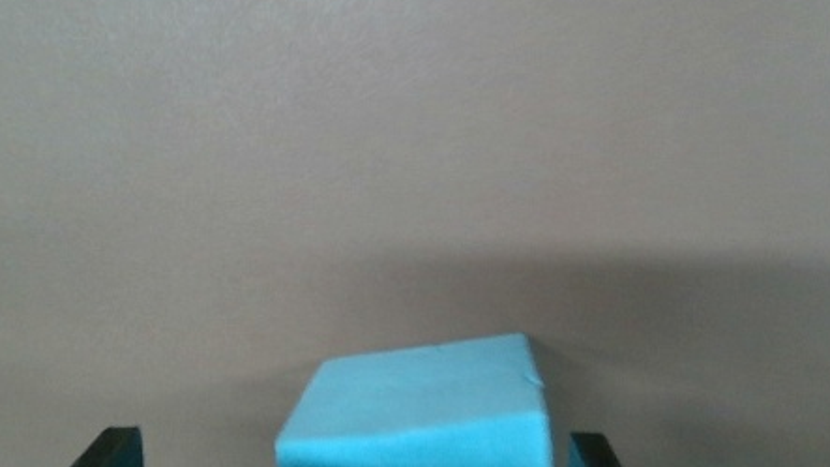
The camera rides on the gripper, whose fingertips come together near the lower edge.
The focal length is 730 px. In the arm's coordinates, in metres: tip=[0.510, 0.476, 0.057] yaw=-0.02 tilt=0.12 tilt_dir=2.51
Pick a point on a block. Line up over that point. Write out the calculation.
Block: pixel (415, 458)
Where the gripper would land: (365, 438)
Gap right in the image ≈ 0.012 m
Gap up in the image ≈ -0.004 m
Image right, in the arm's axes = (cos(yaw), sin(yaw)) = (cos(-0.02), sin(-0.02)) = (1.000, -0.020)
Image up, in the arm's axes = (-sin(yaw), cos(yaw)) = (0.020, 1.000)
Move = gap right × image right + gap up × image up = 0.012 × (1.000, -0.020) + (-0.004) × (0.020, 1.000) = (0.012, -0.004) m
Target = tip + move = (0.510, 0.476) + (0.012, -0.004) = (0.522, 0.472) m
Length of the move = √(0.012² + (-0.004)²) = 0.013 m
Already lined up (within 0.02 m)? 0.013 < 0.02, so yes
